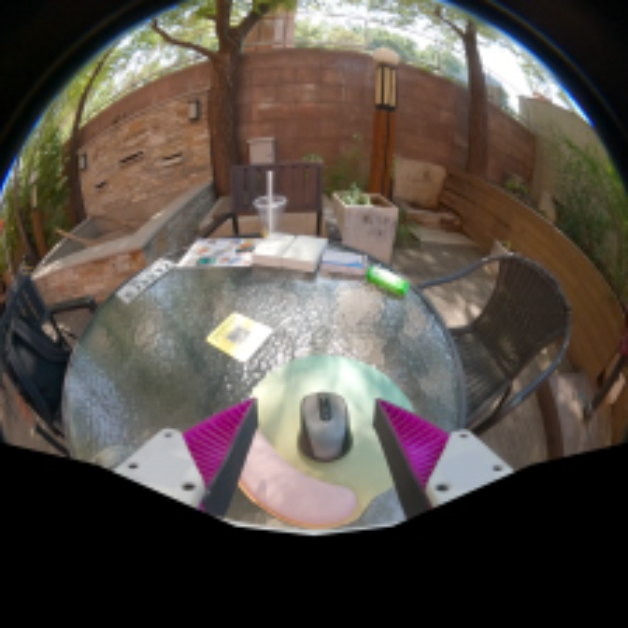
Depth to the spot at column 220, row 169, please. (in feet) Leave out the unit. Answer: 8.2
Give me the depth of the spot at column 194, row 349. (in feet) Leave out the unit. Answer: 1.2
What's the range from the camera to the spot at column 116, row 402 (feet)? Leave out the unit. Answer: 0.9
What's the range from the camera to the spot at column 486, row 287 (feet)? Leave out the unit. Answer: 6.0
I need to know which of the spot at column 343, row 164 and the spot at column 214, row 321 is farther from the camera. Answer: spot at column 343, row 164
